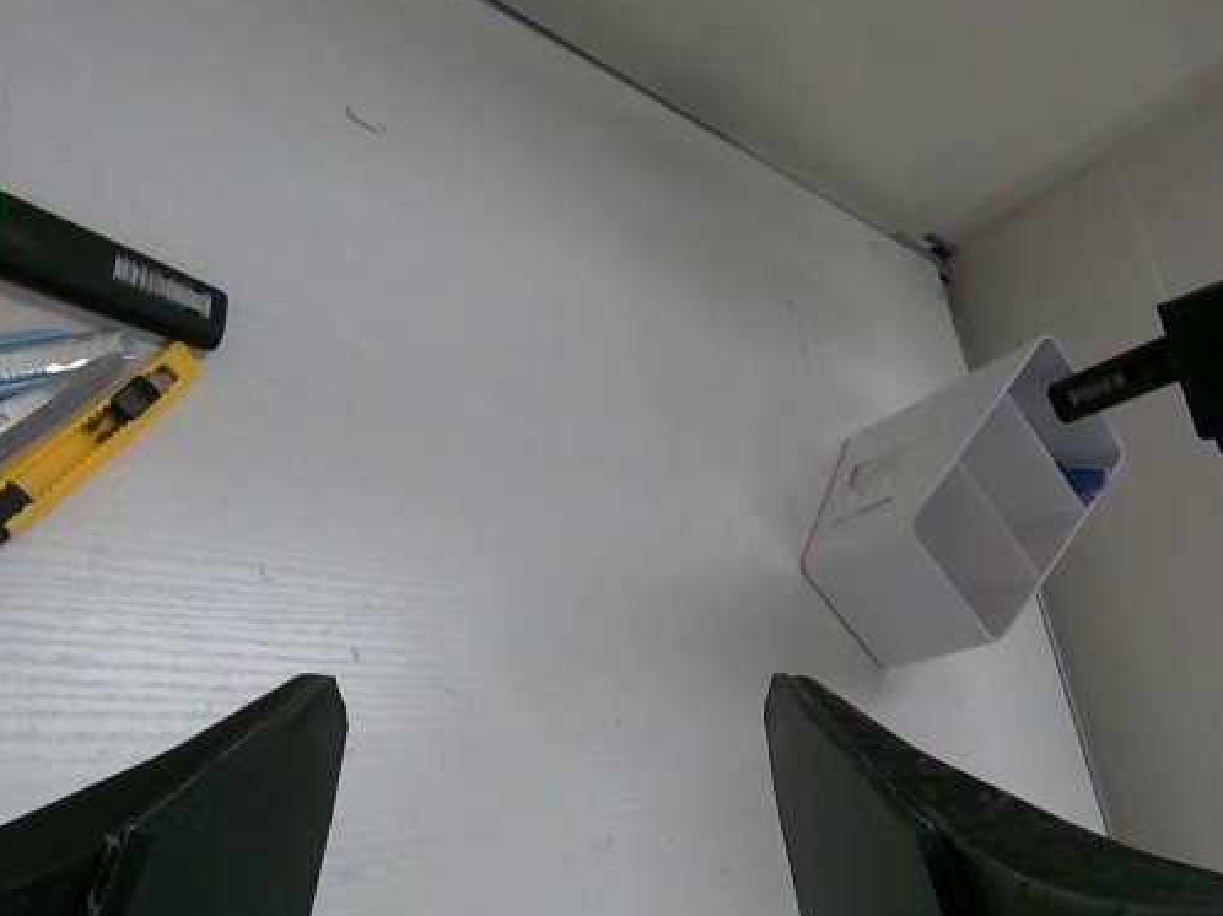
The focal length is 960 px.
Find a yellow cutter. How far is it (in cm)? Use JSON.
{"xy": [55, 465], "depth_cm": 28.2}
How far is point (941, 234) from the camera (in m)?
0.879
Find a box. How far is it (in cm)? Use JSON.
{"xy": [956, 502], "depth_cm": 52.5}
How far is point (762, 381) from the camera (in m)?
0.581
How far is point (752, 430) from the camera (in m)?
0.557
